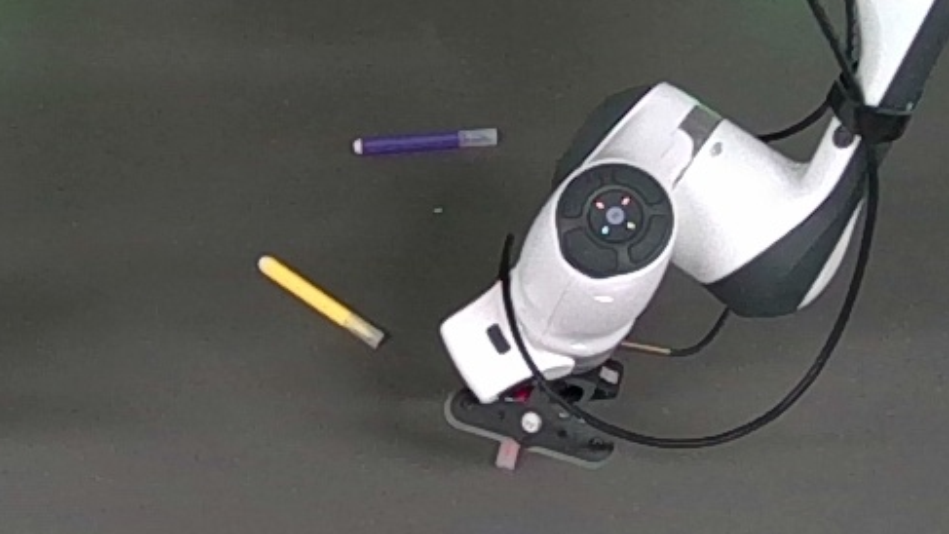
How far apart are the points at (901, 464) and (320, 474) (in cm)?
48.2
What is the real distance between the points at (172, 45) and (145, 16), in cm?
4.6
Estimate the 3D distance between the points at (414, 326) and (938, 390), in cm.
44.6
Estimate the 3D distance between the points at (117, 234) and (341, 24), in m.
0.296
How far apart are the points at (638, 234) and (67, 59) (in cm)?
69.1
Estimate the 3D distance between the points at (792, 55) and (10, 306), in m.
0.760
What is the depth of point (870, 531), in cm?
103.5
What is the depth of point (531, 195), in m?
1.158
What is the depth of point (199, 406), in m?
1.104
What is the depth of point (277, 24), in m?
1.222
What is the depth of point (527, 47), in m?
1.213
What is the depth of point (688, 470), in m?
1.062
